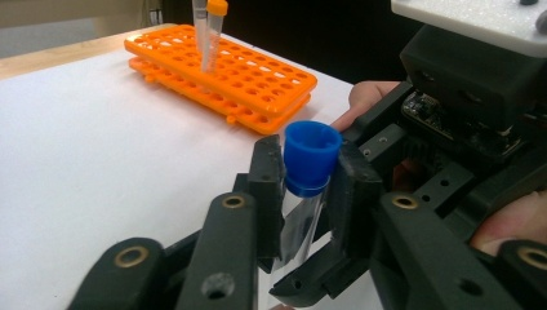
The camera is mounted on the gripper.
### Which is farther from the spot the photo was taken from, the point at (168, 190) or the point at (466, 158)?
the point at (168, 190)

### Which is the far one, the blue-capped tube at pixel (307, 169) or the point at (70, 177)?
the point at (70, 177)

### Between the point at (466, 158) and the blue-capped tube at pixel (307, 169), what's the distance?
7.3 cm

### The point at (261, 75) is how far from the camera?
36.3 cm

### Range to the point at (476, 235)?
10.4 cm

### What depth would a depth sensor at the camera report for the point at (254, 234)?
6.3 cm

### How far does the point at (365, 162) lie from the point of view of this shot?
8.6 cm

